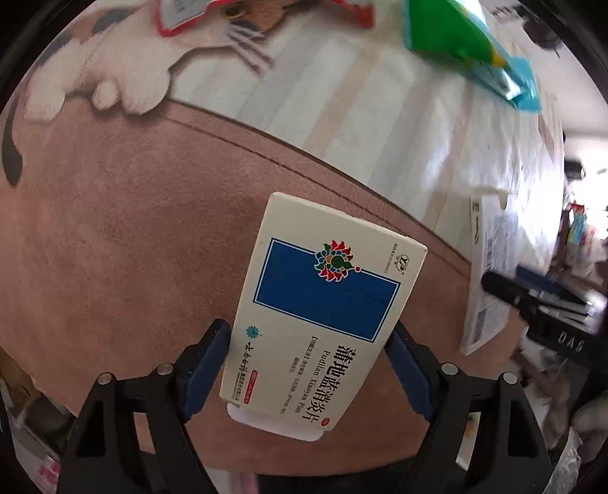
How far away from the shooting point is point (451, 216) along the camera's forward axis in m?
0.137

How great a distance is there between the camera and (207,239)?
0.107 metres

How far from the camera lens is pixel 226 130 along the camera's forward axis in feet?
0.320

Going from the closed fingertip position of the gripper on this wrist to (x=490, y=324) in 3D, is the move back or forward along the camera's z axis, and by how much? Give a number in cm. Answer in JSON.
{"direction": "forward", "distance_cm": 4.3}

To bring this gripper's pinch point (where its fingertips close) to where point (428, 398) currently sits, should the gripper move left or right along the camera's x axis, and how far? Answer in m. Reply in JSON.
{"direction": "right", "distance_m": 0.040}

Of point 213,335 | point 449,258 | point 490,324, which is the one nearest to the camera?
point 213,335

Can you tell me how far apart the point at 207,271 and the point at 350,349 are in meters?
0.079

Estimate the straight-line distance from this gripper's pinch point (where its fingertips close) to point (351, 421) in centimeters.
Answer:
11.4

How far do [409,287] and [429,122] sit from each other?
0.364 feet

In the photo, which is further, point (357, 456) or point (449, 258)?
point (357, 456)

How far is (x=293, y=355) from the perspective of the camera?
3.91 inches

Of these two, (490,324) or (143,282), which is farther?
(490,324)

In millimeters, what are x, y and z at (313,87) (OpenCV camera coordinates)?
(4, -91, 101)

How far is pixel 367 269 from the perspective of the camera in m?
0.091

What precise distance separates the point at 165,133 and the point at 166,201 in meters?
0.036

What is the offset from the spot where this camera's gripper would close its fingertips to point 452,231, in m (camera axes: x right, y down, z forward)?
(0.103, -0.053, 0.009)

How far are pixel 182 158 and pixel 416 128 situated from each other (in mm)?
136

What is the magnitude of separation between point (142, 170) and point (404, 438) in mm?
337

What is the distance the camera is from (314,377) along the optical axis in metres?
0.101

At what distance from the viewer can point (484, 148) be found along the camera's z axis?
13.3 centimetres

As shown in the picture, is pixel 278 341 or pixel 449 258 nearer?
pixel 278 341

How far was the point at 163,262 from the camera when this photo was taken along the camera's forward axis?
4.10 inches

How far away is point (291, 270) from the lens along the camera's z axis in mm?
93

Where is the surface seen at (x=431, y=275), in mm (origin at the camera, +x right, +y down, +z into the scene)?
(86, 12, 142)

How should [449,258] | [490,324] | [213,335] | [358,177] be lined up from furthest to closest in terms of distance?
[490,324]
[449,258]
[358,177]
[213,335]

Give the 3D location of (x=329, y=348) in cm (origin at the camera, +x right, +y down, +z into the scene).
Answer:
(1.0, 4.0, 9.8)

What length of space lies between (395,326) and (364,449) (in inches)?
7.49
